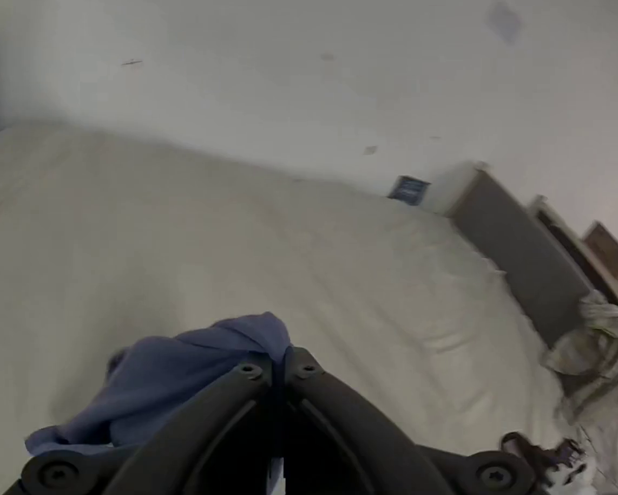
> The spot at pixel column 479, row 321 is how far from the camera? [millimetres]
I'd say 900 mm.
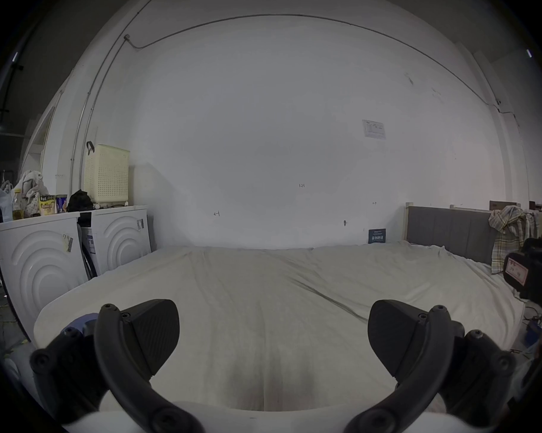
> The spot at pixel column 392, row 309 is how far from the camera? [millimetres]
I'd say 61 mm.
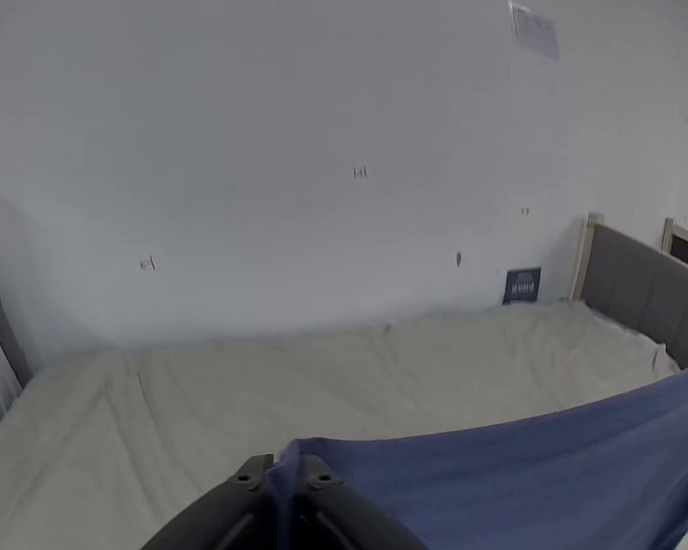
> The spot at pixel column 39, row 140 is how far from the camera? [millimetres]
I'd say 680 mm.
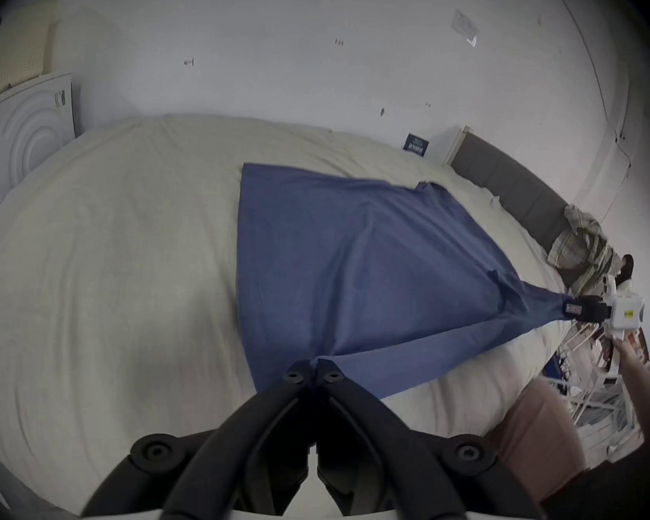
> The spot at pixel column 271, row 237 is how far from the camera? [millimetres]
I'd say 286 mm.
